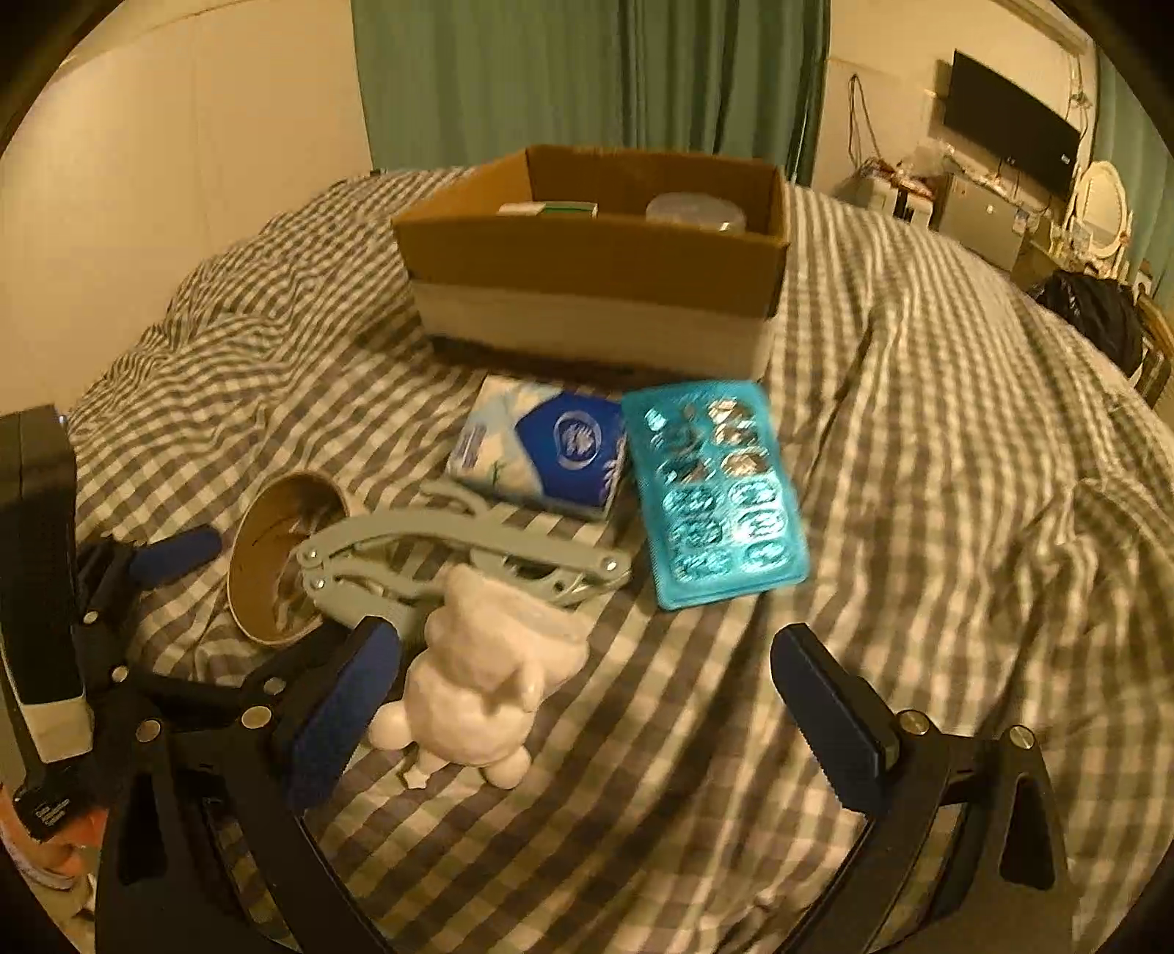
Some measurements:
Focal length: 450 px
[request] Which direction, left or right from the camera's perspective, does the teal blister pack at (719, 505) travel if someone pushes it directly toward the tissue pack at (536, 445)? Return JSON.
[reply] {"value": "left"}
[request] After flipping this image so left swaps with right, is the bed cover at (960, 376) on the left or right? Return JSON.
[reply] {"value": "left"}
[request] In this photo, which way should my eyes move to go from the teal blister pack at (719, 505) to the tissue pack at (536, 445), right or left? Return JSON.
[reply] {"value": "left"}
